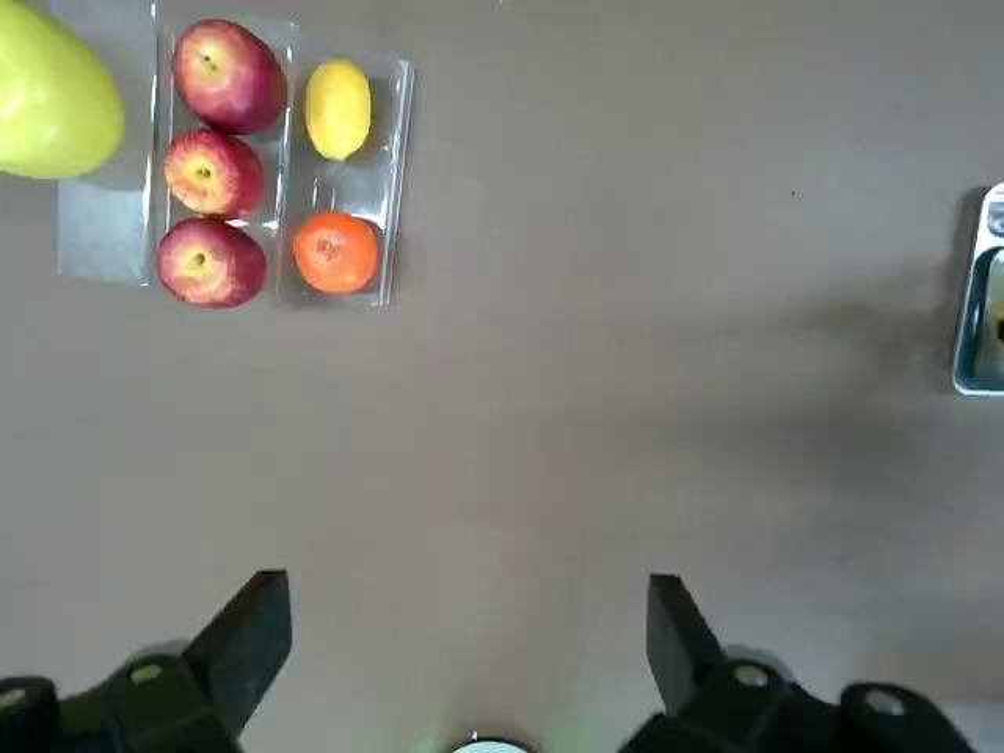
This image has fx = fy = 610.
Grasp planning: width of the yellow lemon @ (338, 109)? 5.7 centimeters
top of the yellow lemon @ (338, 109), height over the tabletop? 7.6 centimeters
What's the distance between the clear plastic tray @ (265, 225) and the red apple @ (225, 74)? 15.6 centimeters
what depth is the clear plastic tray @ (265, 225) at 61.0 centimeters
